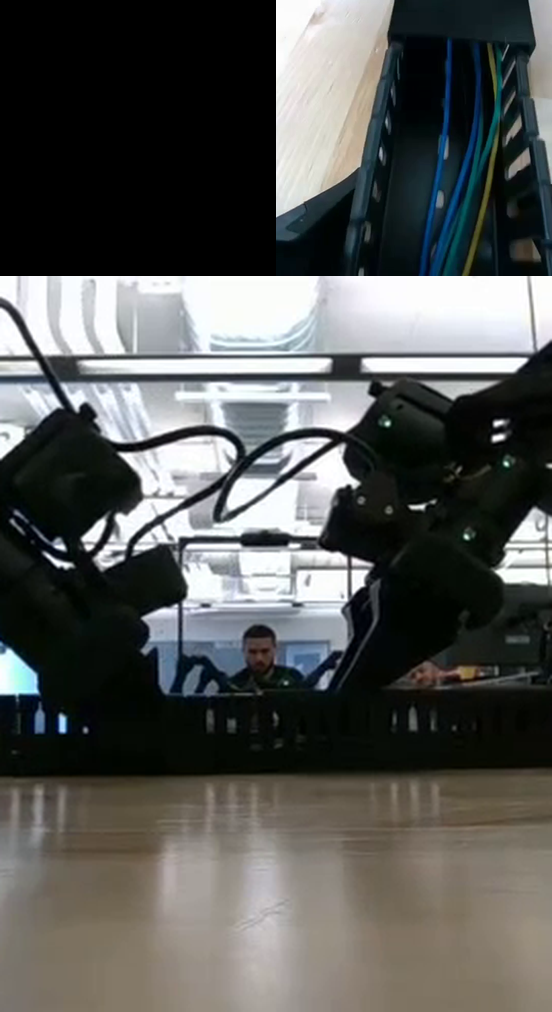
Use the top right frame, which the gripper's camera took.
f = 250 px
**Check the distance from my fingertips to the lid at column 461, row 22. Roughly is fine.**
7 cm

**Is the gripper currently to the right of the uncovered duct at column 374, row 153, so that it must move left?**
yes

